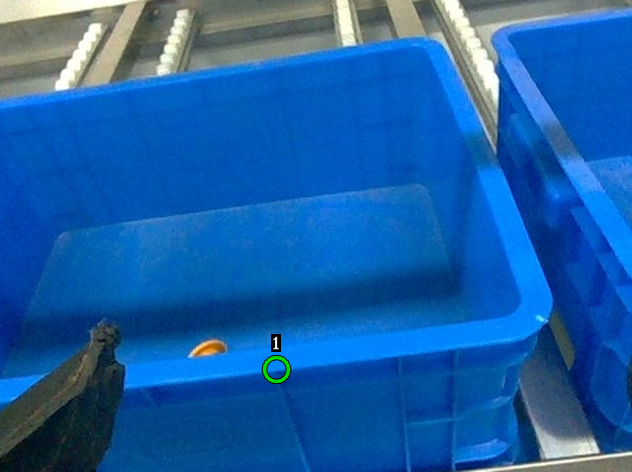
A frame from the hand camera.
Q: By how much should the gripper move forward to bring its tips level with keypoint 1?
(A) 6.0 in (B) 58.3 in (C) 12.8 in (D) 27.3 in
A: A
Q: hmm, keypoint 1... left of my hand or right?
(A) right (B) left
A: B
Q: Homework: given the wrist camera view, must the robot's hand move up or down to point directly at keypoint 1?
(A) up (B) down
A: B
